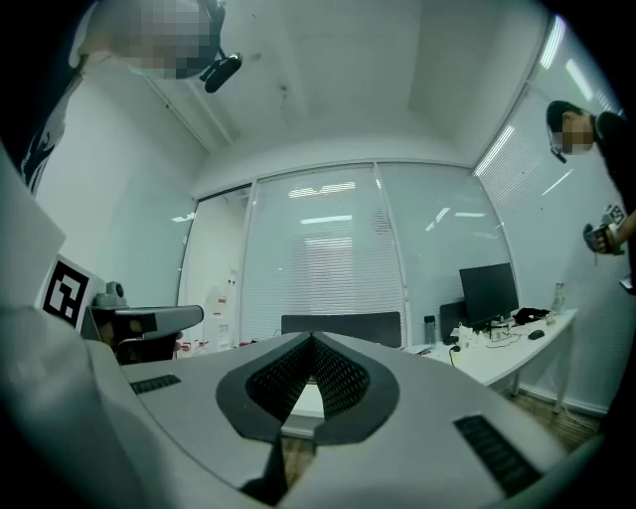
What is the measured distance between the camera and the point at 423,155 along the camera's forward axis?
121.1 centimetres

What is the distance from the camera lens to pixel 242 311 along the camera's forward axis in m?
1.093

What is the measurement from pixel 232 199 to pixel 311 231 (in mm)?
1082

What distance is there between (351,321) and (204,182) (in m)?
2.418

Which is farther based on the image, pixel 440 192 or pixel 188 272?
pixel 188 272

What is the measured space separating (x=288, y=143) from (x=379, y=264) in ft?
5.682

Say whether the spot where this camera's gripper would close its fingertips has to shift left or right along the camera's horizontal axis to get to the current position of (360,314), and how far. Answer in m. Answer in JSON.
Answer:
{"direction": "right", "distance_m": 0.291}

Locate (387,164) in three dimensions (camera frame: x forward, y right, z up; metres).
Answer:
(1.274, 0.703, 0.917)

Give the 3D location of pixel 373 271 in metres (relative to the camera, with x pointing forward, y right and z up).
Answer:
(1.025, 0.404, -0.105)

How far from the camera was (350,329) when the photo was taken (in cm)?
89.9

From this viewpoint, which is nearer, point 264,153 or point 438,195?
point 438,195

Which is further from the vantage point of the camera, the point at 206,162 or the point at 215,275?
the point at 206,162

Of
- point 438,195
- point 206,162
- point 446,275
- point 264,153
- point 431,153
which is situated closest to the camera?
point 446,275

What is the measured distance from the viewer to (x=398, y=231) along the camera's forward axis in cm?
106.6

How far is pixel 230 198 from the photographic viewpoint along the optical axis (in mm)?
1548

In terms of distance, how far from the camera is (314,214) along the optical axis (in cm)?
125.4

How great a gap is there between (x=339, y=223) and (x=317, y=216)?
198 mm

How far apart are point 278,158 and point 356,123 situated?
109.6cm

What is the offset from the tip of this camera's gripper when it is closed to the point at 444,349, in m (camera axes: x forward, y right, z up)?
(0.508, 0.733, -0.469)

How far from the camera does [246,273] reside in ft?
3.892

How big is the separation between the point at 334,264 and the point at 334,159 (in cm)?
107.9

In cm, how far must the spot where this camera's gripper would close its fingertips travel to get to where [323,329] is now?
92.4

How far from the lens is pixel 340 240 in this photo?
3.746 ft

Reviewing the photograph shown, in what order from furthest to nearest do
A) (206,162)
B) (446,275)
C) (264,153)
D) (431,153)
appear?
(206,162)
(264,153)
(431,153)
(446,275)

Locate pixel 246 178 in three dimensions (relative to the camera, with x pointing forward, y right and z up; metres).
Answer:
(1.505, -0.782, 0.890)

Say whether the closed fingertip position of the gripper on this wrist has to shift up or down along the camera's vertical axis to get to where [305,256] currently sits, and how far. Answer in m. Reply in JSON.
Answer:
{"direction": "up", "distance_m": 0.053}

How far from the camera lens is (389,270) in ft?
3.301
